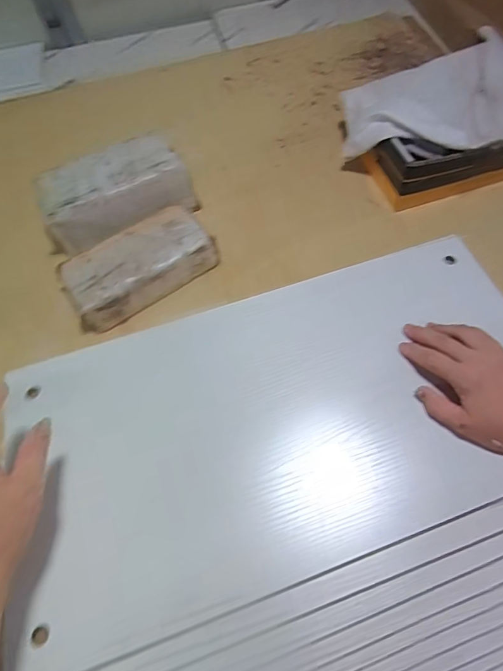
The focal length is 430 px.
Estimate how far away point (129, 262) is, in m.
0.599
